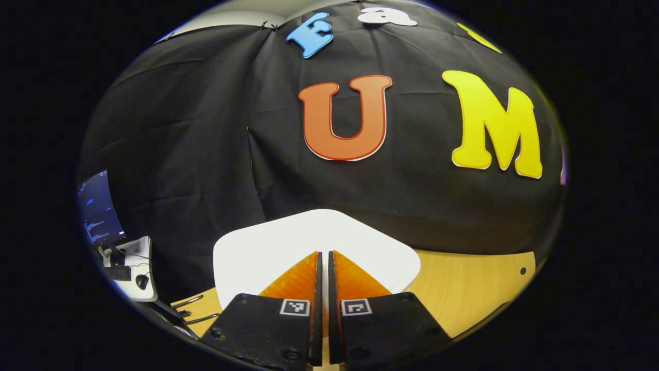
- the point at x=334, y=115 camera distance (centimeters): 43.0
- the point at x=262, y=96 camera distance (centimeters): 52.9
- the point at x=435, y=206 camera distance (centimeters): 35.2
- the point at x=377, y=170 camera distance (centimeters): 40.9
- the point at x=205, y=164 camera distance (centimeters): 51.1
